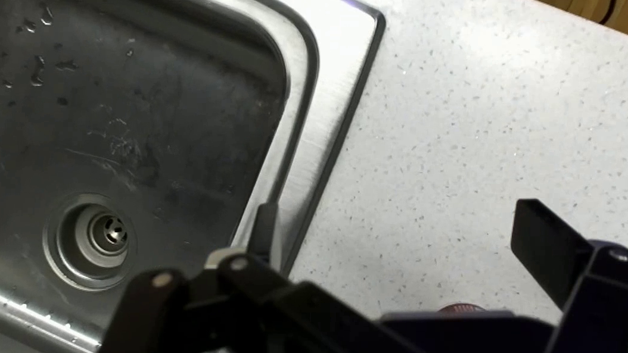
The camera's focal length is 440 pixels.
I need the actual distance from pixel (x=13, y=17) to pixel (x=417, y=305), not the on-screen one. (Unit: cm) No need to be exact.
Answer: Approximately 48 cm
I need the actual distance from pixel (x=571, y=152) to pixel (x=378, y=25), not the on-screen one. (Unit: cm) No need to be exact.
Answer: Approximately 16 cm
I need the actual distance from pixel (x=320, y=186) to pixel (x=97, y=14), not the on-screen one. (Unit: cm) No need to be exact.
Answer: Approximately 31 cm
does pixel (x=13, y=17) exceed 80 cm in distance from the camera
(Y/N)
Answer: N
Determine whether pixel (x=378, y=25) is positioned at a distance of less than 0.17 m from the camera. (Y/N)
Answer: N
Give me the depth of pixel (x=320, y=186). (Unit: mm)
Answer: Approximately 310 mm
